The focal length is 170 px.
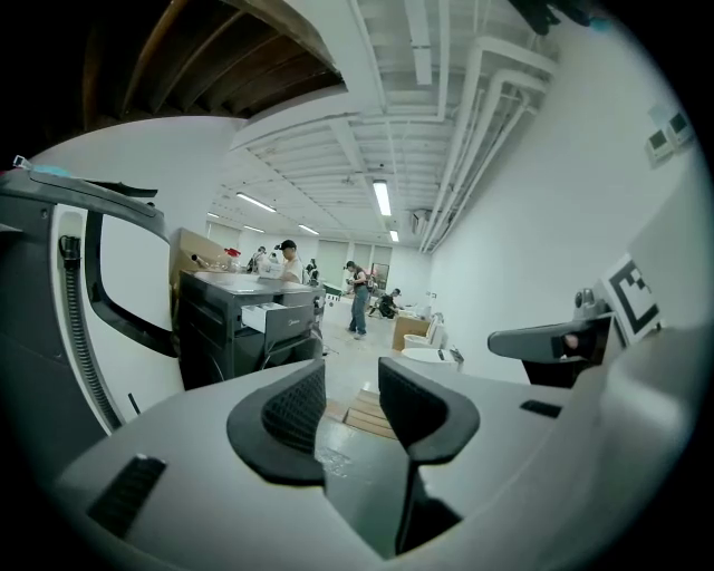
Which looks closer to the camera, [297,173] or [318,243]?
[297,173]

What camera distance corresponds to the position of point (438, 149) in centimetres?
154.1

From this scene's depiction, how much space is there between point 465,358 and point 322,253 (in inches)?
167.69

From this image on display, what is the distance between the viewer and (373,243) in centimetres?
461.4

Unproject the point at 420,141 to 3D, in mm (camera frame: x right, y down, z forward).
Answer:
(723, -1563, 1483)

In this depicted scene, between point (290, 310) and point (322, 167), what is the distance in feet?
8.817

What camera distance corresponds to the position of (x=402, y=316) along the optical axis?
2.929 m

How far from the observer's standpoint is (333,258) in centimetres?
477.0

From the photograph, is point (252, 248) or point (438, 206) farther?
point (252, 248)

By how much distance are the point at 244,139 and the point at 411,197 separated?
2.752 meters

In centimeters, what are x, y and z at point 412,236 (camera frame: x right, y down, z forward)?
(153.1, -118.9, 430.2)

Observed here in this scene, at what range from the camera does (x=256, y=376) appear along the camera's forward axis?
8.1 cm

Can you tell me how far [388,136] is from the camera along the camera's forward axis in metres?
1.370

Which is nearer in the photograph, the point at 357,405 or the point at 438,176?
the point at 357,405

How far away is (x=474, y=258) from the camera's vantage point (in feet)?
6.131

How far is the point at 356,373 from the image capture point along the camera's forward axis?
6.452 ft

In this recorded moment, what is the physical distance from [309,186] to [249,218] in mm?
2512

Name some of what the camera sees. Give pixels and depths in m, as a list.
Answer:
- white ceiling (324, 139): 1.710 m
